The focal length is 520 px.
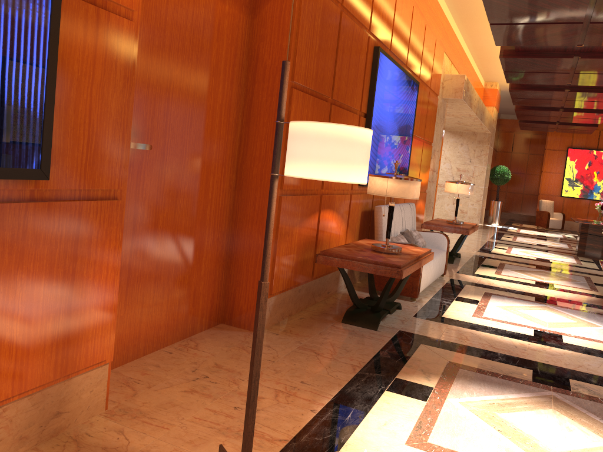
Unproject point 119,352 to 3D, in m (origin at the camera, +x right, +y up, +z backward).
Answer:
(-1.06, -0.86, -3.05)

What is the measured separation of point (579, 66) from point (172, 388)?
8.02m

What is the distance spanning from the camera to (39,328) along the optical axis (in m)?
2.07

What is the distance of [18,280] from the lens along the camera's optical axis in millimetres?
1959

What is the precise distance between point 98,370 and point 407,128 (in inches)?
210

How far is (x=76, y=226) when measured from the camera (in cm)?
217

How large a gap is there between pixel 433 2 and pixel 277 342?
5.97 metres

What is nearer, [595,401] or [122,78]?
[122,78]

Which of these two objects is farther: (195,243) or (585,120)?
(585,120)

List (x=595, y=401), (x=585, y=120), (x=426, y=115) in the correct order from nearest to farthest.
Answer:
(x=595, y=401)
(x=426, y=115)
(x=585, y=120)

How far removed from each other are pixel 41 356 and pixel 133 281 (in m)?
1.00

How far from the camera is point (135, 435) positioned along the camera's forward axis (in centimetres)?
235

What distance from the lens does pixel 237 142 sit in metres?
3.93

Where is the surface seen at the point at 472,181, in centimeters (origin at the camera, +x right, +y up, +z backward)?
(493, 68, -1503)

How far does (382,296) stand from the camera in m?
4.36

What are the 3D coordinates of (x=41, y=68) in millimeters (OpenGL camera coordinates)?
(-934, 491, -1874)

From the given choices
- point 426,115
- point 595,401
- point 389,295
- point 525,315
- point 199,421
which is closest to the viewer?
point 199,421

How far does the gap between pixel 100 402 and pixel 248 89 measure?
7.75 feet

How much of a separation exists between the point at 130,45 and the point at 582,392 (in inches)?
135

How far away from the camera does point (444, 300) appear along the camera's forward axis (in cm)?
562

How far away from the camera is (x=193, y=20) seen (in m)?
3.28

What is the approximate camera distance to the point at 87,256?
2.25m

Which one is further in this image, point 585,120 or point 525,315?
point 585,120
